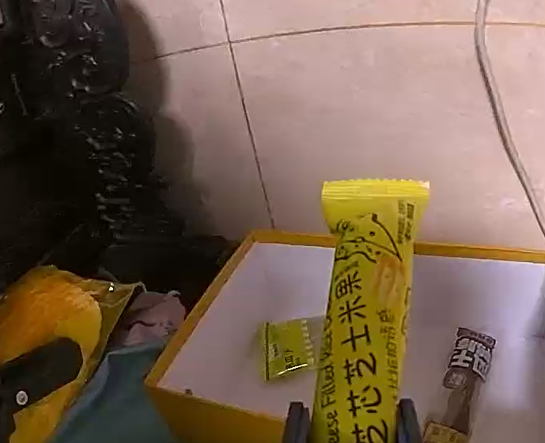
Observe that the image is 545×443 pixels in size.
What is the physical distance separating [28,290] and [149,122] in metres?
0.337

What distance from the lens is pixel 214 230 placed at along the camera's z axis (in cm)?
64.5

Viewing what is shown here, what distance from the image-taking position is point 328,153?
0.506 meters

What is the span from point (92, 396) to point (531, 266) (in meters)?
0.485

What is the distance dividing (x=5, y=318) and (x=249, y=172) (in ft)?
1.352

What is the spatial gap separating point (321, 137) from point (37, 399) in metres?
0.399

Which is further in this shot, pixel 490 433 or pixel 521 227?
pixel 521 227

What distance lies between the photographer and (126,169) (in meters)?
0.532

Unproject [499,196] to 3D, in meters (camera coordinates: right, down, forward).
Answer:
(0.220, -0.029, 0.441)

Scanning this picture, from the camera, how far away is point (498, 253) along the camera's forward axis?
16.50 inches

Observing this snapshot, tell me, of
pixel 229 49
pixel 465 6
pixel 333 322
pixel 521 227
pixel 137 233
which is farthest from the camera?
pixel 137 233

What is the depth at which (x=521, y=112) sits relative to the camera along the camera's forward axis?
1.273 ft

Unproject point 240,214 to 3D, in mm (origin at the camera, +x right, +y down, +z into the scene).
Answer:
(-40, -9, 610)

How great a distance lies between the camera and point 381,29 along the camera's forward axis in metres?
0.409

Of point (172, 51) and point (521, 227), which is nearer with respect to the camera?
point (521, 227)

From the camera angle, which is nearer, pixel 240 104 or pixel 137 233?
pixel 240 104

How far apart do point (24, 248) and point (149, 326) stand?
7.75 inches

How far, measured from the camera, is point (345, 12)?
417 millimetres

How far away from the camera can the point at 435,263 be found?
45.4 centimetres

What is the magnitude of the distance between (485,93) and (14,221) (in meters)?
0.501

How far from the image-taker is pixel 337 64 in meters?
0.449

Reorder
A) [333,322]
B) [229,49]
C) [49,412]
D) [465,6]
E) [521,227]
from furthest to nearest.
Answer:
1. [229,49]
2. [521,227]
3. [465,6]
4. [49,412]
5. [333,322]

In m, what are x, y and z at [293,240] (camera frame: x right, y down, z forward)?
(0.022, 0.021, 0.522)
